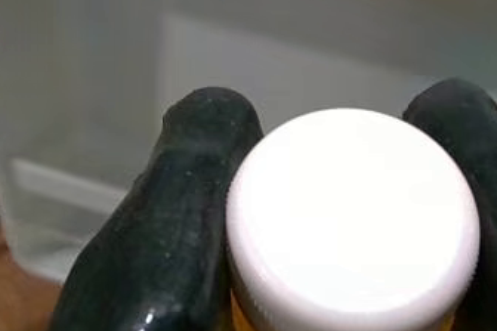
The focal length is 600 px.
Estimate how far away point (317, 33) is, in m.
0.372
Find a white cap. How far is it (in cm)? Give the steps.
Position in the image: (354, 232)
Opposite edges: (237, 173), (453, 306)
Apparent span = √((453 - 237)² + (306 - 173)²) = 254 px
Actual span ≈ 2.8 cm
Depth = focal length · actual span / apparent span = 600 · 2.8 / 254 = 6.6 cm
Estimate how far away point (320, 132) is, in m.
0.074
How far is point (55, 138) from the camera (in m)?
0.442
